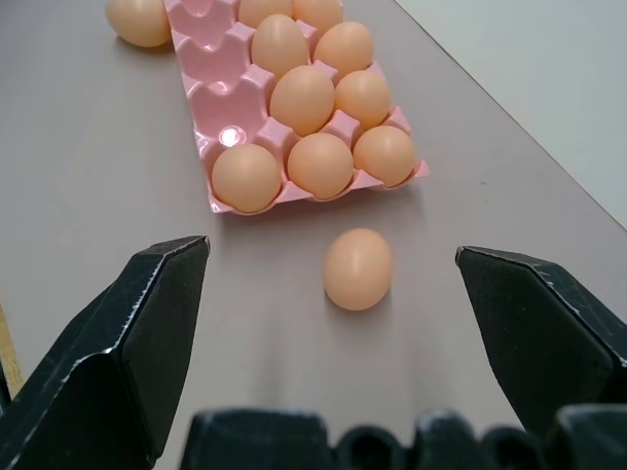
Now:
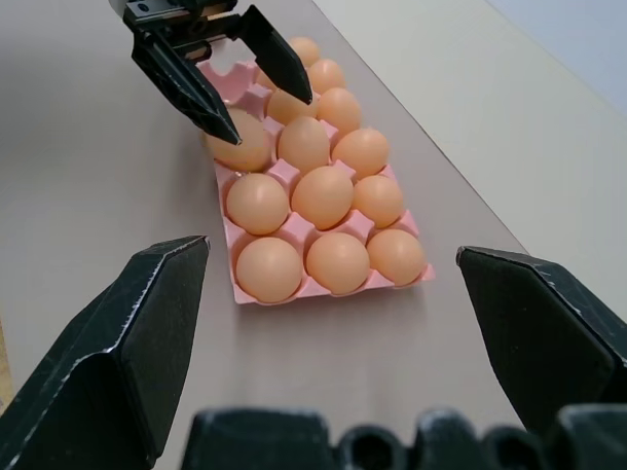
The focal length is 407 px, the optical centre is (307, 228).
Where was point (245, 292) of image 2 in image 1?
[221, 202]
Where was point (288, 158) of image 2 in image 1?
[261, 63]
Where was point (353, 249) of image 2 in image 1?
[335, 152]
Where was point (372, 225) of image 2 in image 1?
[357, 125]
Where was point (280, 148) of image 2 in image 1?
[253, 53]
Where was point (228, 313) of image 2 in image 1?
[212, 228]
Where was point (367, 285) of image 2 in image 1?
[353, 185]
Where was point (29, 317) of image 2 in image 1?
[12, 247]
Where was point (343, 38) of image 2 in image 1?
out of view
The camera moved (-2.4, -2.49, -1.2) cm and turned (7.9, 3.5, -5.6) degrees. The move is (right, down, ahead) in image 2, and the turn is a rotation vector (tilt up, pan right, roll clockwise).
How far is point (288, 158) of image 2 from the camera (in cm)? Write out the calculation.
In image 1: (261, 63)
Lens distortion: small
Without the rotation = (261, 63) rotated by (-7.9, -3.5, 5.6) degrees = (251, 120)
Disparity in y = 120 - 158 = -38 px
Pixels from centre = 120 - 228 = -108 px
Depth = (focal length * move down - pixels from centre * move ahead) / disparity = (407 * (-2.49) - (-108) * (-1.2)) / (-38) = (-1013.43 - 129.6) / (-38) = -1143.03 / (-38) = 30.1 cm
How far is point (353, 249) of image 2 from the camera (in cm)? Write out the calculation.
In image 1: (335, 152)
Lens distortion: small
Without the rotation = (335, 152) rotated by (-7.9, -3.5, 5.6) degrees = (314, 211)
Disparity in x = 314 - 353 = -39 px
Pixels from centre = 314 - 307 = 7 px
Depth = (focal length * move right - pixels from centre * move ahead) / disparity = (407 * (-2.4) - 7 * (-1.2)) / (-39) = (-976.8 - (-8.4)) / (-39) = -968.4 / (-39) = 24.8 cm
